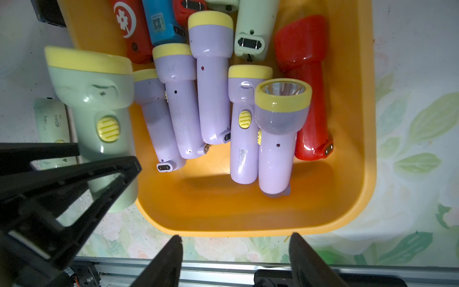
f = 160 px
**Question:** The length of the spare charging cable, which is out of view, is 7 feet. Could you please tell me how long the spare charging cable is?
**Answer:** It is 7 feet long.

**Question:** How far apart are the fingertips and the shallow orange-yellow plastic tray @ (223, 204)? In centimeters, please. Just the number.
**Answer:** 11.8

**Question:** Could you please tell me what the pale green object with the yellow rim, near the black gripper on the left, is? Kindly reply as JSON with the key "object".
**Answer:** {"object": "flashlight"}

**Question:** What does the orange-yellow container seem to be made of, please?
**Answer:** It seems to be made of plastic.

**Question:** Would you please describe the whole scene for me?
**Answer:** Several flashlights in colours such as lilac, red and pale green lie in an orange-yellow container on a pale surface with a leafy pattern. A black gripper reaches in from the left, next to a pale green flashlight. More dark gripper parts can be seen along the bottom edge.

